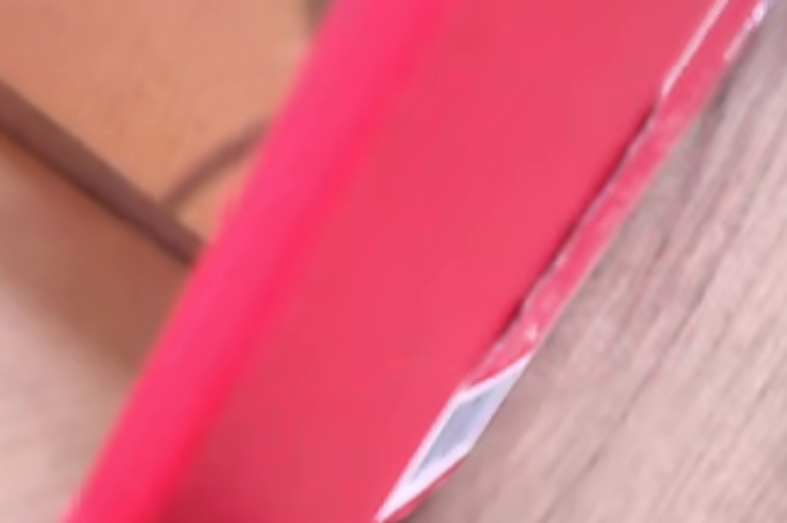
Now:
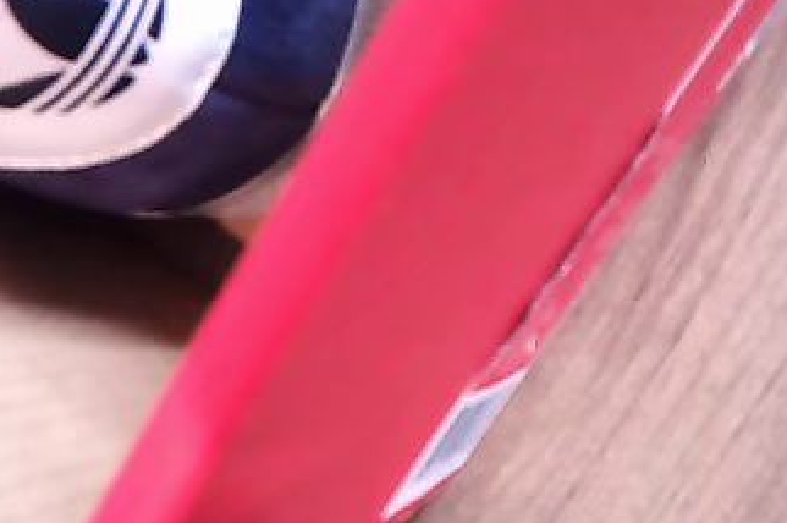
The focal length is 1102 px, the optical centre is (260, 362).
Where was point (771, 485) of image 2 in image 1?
out of view
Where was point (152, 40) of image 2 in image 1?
moved
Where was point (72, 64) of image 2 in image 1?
moved
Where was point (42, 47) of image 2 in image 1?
moved
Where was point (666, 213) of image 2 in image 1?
[684, 170]
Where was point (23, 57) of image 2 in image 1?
moved
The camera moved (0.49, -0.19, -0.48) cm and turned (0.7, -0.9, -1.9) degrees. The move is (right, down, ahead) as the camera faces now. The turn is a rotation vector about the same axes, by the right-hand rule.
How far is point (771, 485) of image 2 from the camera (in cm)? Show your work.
In image 1: out of view, so can't triangulate
Estimated depth ~ 16.8 cm
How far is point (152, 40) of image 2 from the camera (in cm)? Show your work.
In image 1: it moved, so can't triangulate
Estimated depth ~ 10.3 cm
